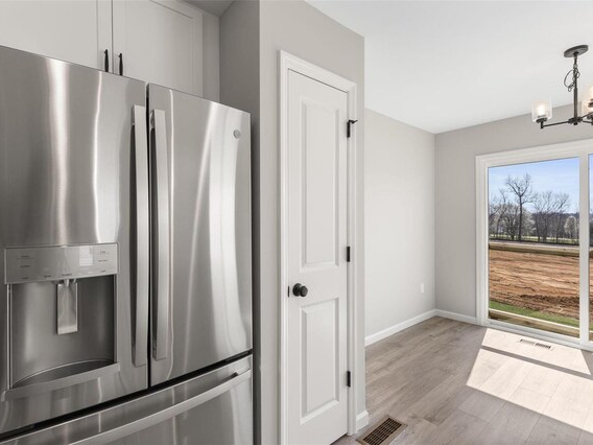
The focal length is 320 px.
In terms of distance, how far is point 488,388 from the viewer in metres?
2.65

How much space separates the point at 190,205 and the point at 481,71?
2691 millimetres

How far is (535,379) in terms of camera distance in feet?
9.18

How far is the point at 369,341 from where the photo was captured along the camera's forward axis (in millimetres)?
3534

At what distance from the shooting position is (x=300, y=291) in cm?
170

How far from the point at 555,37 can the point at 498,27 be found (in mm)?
479

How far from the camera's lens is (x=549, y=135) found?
3632mm

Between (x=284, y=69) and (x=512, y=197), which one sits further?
(x=512, y=197)

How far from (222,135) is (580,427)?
2.94 meters

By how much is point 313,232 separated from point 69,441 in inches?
52.2

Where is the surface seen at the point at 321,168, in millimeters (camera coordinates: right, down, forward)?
(141, -312, 1852)

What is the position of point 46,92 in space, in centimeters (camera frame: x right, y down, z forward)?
(-77, -40, 96)

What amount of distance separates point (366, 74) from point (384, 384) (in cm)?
265

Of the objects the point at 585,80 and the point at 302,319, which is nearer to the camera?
the point at 302,319

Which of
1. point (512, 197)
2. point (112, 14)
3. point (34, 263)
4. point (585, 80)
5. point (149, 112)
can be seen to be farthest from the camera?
point (512, 197)

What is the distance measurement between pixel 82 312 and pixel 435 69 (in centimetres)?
288

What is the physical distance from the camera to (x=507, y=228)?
4100mm

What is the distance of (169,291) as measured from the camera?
121cm

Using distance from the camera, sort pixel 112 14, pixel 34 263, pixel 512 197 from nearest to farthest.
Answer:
pixel 34 263
pixel 112 14
pixel 512 197

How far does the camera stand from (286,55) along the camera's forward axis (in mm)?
1657

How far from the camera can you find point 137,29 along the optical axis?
4.98 feet

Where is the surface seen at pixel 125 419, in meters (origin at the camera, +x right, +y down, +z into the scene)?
(-0.60, 0.69, 1.10)
